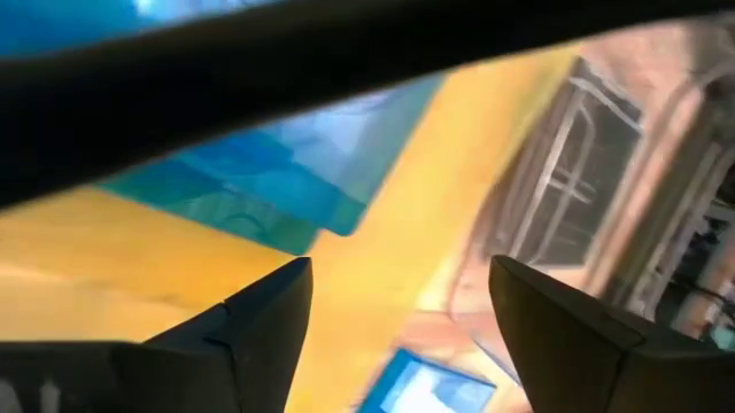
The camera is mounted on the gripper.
**Question:** I wonder if pixel (45, 289) is further away from the camera than pixel (565, 126). Return a boolean.
**Answer:** False

**Question:** What's the depth to pixel (645, 219) in cm? Number only.
**Answer:** 48.5

**Question:** Which is further off, pixel (464, 101) or pixel (441, 282)?
**Answer:** pixel (441, 282)

**Question:** For this image, determine the depth of pixel (355, 288). (Unit: cm) Number only.
**Answer:** 21.5

**Question:** Estimate how far from the lens pixel (463, 207) is. (Unit: cm) Number only.
**Answer:** 24.8

